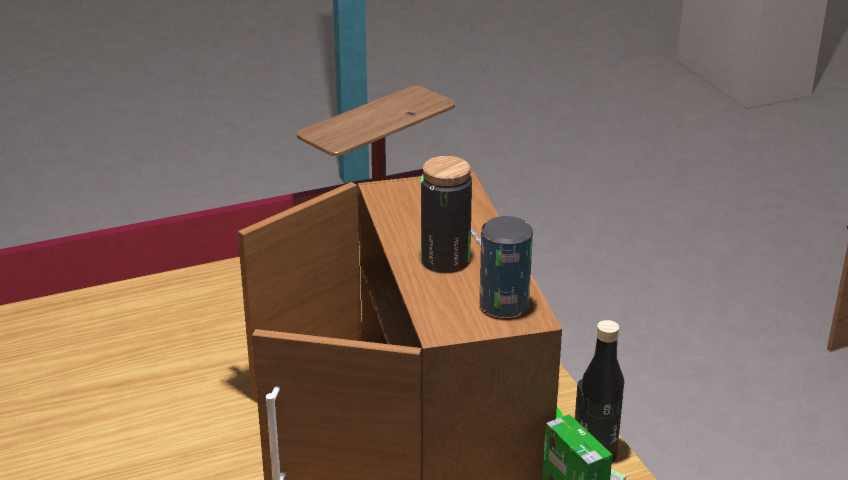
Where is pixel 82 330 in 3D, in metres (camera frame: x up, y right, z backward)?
(-0.155, -0.584, -2.206)

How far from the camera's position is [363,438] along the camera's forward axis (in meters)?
1.713

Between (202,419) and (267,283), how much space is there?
0.800 feet

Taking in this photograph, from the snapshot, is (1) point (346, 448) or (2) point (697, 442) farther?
(2) point (697, 442)

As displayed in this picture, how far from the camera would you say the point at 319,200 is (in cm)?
196.1

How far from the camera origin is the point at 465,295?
1.738m

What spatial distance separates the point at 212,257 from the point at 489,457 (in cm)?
84.0

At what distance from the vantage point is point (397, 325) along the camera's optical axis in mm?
1943

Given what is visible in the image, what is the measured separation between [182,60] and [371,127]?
294.3cm

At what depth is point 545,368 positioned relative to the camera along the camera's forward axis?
169.6 cm

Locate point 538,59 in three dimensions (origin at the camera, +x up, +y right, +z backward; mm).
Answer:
(708, 449, -5058)

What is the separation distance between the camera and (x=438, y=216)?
1739 millimetres

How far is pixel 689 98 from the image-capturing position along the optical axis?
15.580 ft

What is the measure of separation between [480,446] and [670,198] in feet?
8.210

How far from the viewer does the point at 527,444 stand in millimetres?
1757

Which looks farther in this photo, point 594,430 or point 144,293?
point 144,293
